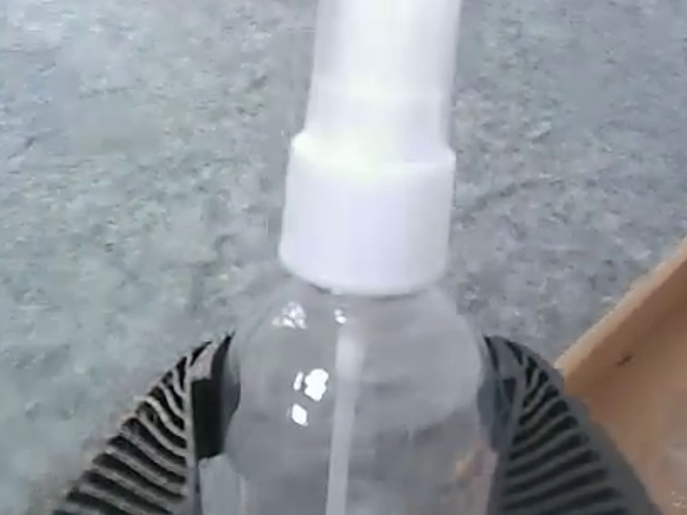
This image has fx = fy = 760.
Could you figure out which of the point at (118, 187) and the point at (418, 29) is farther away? point at (118, 187)
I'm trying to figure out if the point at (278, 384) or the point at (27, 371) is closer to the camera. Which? point at (278, 384)
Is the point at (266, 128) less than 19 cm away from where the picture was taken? No
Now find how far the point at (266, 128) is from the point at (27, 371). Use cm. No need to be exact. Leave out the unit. 17
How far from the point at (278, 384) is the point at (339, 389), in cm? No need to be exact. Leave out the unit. 1
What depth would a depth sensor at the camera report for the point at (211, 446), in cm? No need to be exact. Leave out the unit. 11
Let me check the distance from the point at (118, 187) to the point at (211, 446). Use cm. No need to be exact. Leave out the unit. 29
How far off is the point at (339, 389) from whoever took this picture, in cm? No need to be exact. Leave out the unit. 11
